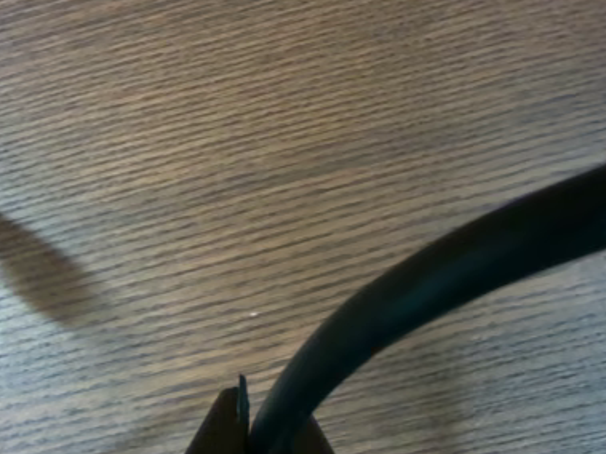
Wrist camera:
Compute the depth of the point at (216,120) in camera coordinates. I need it in metres. Tell me briefly.
Depth: 0.139 m.
distance from the point at (251,48) to the point at (469,216)? I need it in metres. Tell me briefly.
0.074 m or so.
what is distance of the point at (453,29) to the camera
I need it in metres. Tell me briefly.
Around 0.143 m.
what's the real distance the point at (453,29) to the point at (95,354)
I need it in metres. Tell me briefly.
Roughly 0.130 m.
distance camera the point at (469,216)
I need it in metres. Tell me briefly.
Around 0.142 m.
What depth would a depth sensor at the camera report for the point at (87,275)? I need it in metres. Answer in a sentence.
The depth is 0.136 m.
